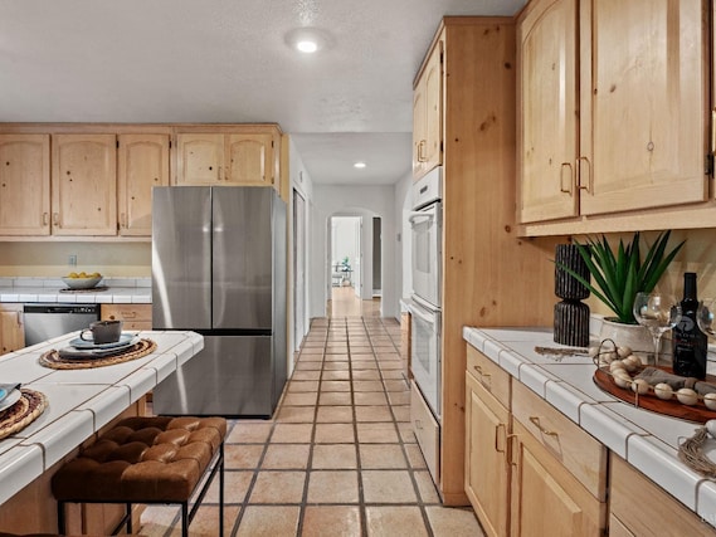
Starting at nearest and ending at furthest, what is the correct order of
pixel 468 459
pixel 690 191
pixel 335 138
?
pixel 690 191
pixel 468 459
pixel 335 138

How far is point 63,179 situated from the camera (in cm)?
372

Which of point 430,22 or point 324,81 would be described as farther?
point 324,81

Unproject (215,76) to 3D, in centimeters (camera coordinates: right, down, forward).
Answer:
(-87, -117, 271)

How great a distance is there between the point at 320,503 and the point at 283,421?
1069 millimetres

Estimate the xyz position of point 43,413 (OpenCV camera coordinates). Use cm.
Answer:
(-71, 32, 99)

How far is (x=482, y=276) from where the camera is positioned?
2126 mm

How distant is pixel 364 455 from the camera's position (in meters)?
2.70

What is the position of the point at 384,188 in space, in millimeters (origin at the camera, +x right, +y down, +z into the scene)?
(453, -1405, 7877)

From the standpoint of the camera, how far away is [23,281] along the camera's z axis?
403cm

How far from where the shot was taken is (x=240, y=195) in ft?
10.6

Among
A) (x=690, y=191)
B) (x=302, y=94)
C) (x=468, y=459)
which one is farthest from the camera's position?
(x=302, y=94)

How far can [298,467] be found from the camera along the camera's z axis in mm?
2558

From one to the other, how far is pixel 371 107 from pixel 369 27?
119 cm

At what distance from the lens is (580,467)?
1.14 m

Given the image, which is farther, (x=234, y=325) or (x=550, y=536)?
(x=234, y=325)

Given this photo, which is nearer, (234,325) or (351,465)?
(351,465)

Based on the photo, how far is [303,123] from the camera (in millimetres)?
3730

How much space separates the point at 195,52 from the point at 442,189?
4.97ft

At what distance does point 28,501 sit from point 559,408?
5.07 ft

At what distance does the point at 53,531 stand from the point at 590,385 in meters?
1.69

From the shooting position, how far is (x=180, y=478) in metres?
1.28

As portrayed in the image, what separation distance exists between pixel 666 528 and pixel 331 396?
307 centimetres
